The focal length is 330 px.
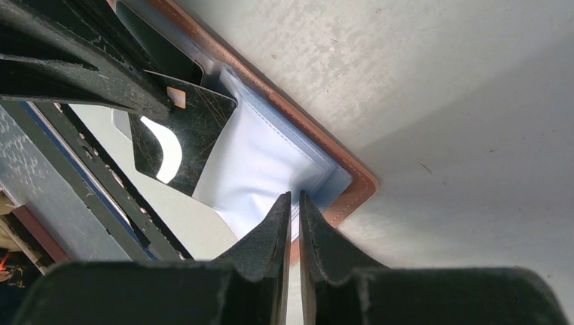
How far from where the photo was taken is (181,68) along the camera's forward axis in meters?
0.145

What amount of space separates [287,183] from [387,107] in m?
0.060

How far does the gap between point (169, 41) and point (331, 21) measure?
0.254ft

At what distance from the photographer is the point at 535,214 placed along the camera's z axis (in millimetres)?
99

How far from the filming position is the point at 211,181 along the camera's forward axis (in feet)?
0.591

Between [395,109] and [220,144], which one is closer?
[395,109]

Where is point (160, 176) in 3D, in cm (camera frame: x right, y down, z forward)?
(-7.4, 0.8, 19.1)

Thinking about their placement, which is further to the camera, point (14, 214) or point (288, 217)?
point (14, 214)

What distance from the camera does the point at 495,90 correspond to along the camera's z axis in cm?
8.8

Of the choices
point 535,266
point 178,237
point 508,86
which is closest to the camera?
point 508,86

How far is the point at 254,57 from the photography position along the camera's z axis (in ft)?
0.433

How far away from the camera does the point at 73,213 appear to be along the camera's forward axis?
1.379 ft

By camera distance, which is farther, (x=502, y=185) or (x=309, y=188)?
(x=309, y=188)

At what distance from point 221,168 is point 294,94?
63 millimetres

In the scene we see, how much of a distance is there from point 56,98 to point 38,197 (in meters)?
0.460

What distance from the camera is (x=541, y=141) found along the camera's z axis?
88 millimetres

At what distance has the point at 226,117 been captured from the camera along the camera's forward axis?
0.486 ft

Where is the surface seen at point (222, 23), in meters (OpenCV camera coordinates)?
(-0.026, -0.056, 0.132)

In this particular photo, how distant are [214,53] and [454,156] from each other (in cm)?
10.3

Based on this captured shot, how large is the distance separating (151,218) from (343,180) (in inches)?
8.39

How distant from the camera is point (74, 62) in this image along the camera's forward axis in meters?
0.124

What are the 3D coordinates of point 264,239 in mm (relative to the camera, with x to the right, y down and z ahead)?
(-6, 22, 91)

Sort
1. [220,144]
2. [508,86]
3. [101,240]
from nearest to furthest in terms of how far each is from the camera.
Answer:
[508,86] < [220,144] < [101,240]
